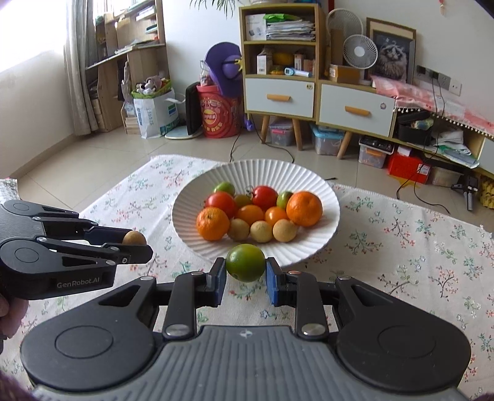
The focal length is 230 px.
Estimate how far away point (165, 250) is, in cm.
27.9
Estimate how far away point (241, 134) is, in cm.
137.1
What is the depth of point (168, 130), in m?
1.515
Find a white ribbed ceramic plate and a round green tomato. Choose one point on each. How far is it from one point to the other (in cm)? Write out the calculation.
White ribbed ceramic plate: at (309, 176), depth: about 31.9 cm
Round green tomato: at (245, 262), depth: about 13.1 cm
Difference across the image: about 12.1 cm
Depth difference = 31.9 - 13.1 = 18.8 cm
Straight-line distance = sqrt(difference across the image^2 + depth difference^2) = sqrt(12.1^2 + 18.8^2) = 22.4 cm
